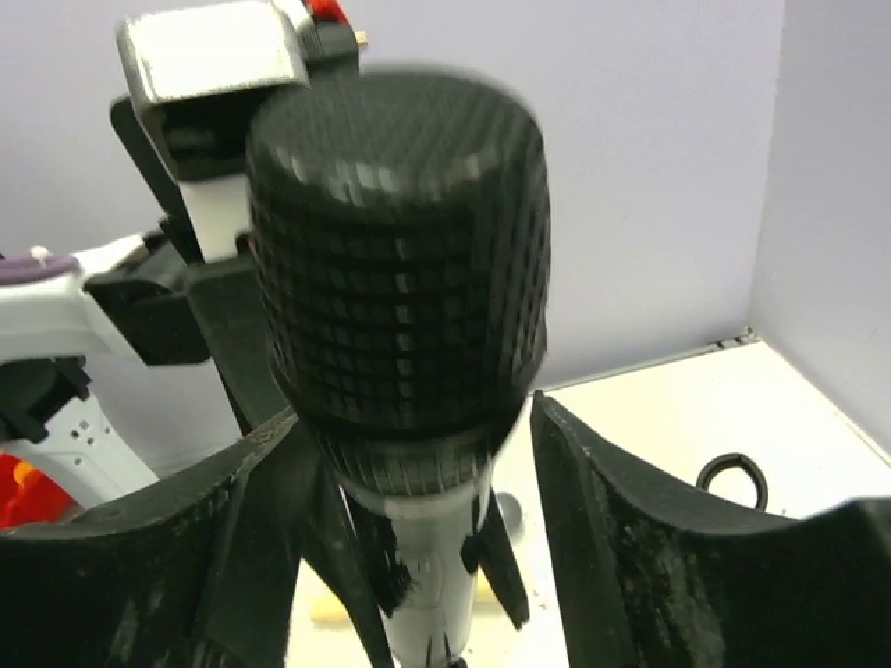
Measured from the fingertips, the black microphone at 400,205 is 8.9 centimeters away.
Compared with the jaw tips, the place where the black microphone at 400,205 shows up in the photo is higher.
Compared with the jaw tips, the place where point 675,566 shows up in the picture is lower.
